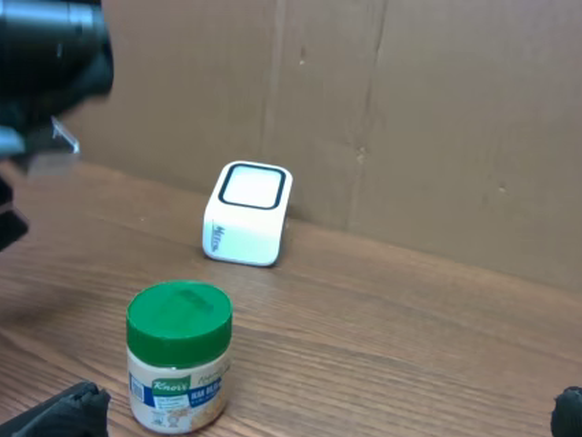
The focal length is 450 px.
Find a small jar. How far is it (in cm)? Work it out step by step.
Location: (178, 323)
Edge pixels: (180, 281), (180, 432)
Size in pixels = 432 − 281 = 151 px
True size ≈ 9.8 cm
Distance = focal length × true size ÷ size in pixels = 450 × 9.8 ÷ 151 = 29.2 cm
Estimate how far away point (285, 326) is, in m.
0.428
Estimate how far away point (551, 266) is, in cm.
59.6
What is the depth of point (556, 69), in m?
0.513
